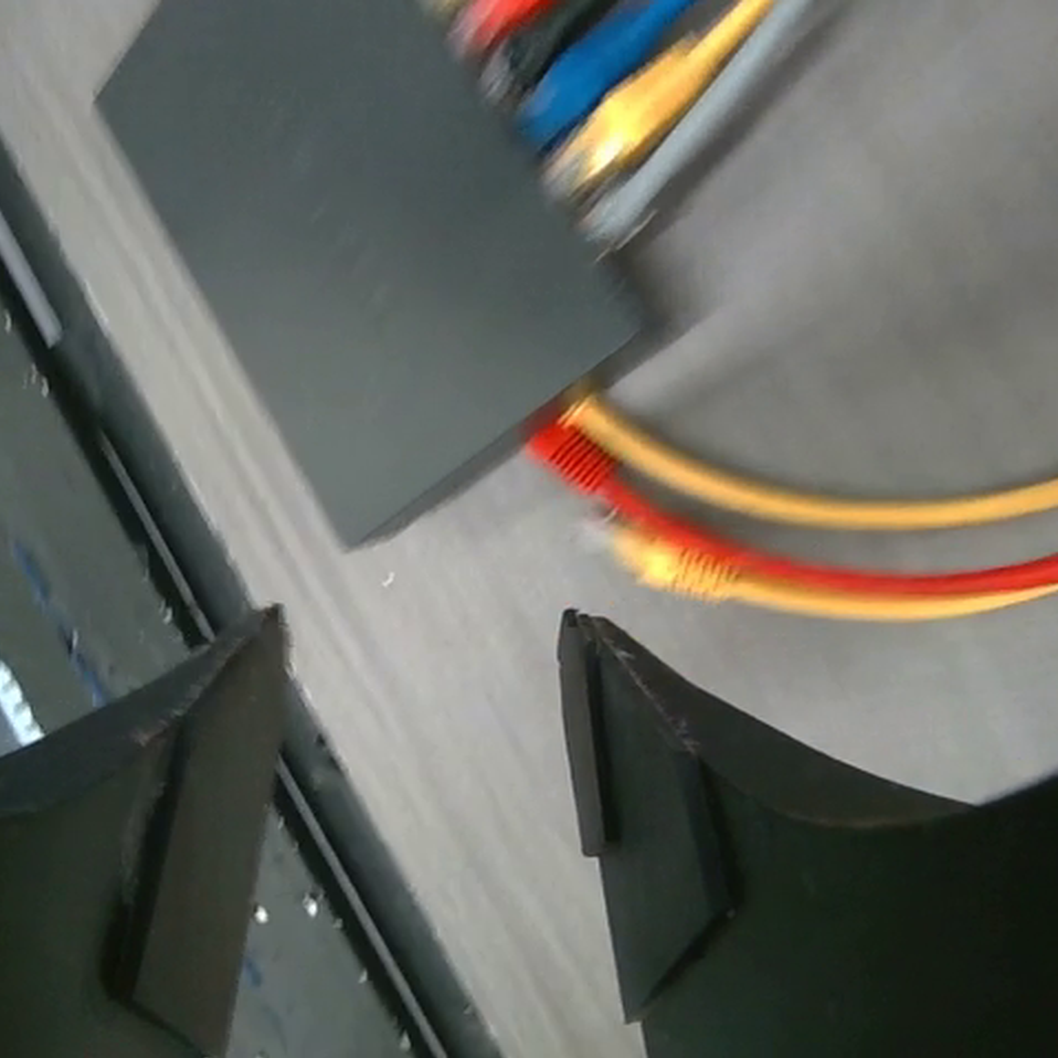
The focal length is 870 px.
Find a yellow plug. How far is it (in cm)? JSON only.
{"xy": [637, 115], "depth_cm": 19.1}
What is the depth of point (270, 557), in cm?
30.6
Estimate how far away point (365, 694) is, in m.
0.302
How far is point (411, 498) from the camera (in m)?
0.226
